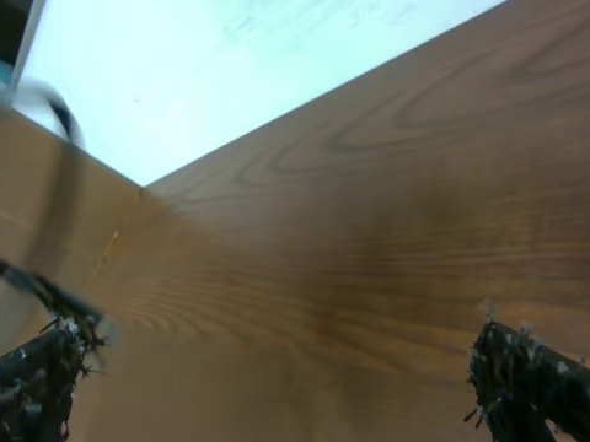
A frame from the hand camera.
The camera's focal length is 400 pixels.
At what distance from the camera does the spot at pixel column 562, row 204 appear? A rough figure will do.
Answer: about 25 centimetres
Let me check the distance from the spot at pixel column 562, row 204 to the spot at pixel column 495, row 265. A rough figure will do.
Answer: about 5 centimetres
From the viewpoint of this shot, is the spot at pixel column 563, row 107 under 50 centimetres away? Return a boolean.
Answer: true
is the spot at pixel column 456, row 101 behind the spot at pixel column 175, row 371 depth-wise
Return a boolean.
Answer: false
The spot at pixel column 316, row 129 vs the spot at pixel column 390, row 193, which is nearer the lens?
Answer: the spot at pixel column 390, row 193
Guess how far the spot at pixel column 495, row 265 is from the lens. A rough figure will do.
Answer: about 26 centimetres
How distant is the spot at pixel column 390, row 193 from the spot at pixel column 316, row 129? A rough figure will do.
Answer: about 19 centimetres
